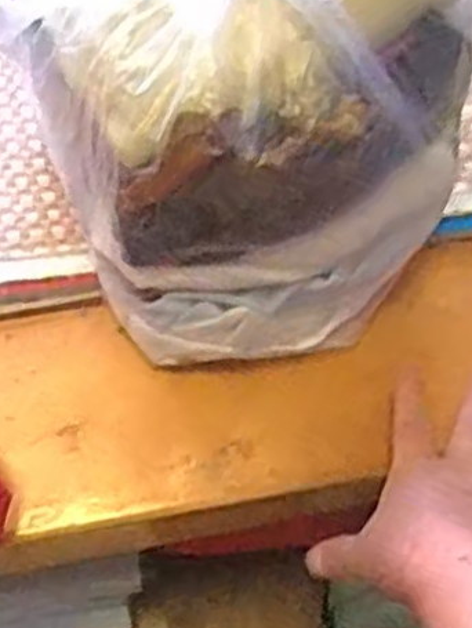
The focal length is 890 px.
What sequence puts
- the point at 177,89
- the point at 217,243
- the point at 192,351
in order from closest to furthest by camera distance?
the point at 177,89, the point at 217,243, the point at 192,351

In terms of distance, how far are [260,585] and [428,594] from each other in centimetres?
64.9

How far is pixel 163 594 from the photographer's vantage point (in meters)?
0.987

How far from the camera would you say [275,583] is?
1.000 metres

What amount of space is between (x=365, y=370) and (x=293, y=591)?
55.5 centimetres

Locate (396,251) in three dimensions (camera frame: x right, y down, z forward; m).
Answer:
(0.085, -0.033, 0.487)

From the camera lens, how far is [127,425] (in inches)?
20.11

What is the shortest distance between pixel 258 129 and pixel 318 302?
0.125 m

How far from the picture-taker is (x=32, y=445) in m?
0.502

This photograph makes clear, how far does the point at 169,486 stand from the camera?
1.646 ft

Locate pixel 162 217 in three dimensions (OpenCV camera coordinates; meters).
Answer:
(-0.036, -0.046, 0.429)

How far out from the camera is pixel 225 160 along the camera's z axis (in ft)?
1.321

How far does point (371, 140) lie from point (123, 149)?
4.46 inches

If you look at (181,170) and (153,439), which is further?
(153,439)

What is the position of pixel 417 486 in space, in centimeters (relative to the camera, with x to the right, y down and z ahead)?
(8.9, 8.5, 44.4)

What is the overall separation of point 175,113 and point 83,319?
17.3 cm

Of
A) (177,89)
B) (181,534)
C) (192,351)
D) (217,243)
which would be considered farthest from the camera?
(181,534)

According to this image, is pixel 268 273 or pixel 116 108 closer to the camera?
pixel 116 108

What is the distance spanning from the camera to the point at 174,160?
0.404m

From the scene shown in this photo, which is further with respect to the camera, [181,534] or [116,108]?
[181,534]

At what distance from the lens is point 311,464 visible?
507 millimetres

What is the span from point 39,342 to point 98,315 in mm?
39

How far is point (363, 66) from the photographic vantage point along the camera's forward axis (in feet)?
1.317
